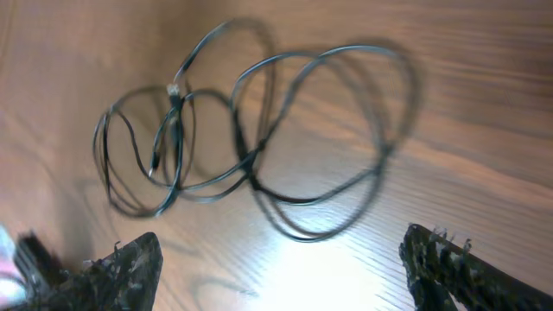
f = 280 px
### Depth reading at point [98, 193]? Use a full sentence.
Judging by eye, point [98, 193] is 450 mm from the camera.

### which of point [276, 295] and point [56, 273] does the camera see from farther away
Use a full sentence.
Checking point [276, 295] against point [56, 273], the farther from the camera turns out to be point [56, 273].

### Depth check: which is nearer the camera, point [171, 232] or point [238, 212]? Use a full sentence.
In the comparison between point [171, 232] and point [238, 212], the closer to the camera is point [238, 212].

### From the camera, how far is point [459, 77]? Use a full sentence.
The range from the camera to point [459, 77] is 211 mm.

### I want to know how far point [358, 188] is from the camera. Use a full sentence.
From where the picture was taken, point [358, 188] is about 245 mm away.

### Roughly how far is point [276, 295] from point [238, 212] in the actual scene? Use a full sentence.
Going straight from point [276, 295] to point [238, 212] covers 93 mm.

